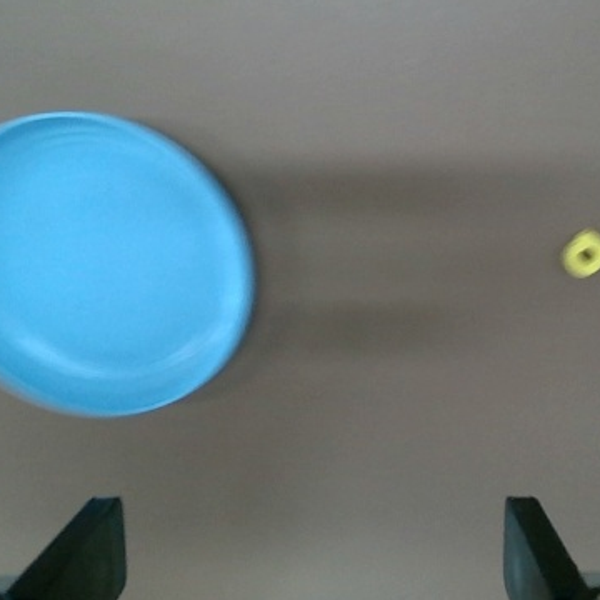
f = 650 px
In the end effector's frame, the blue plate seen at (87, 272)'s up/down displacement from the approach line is 0.036m up.
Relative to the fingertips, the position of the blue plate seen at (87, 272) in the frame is higher.
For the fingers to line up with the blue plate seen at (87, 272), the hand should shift 0.165m left.
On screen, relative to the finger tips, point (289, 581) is lower.
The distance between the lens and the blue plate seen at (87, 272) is 0.418m.
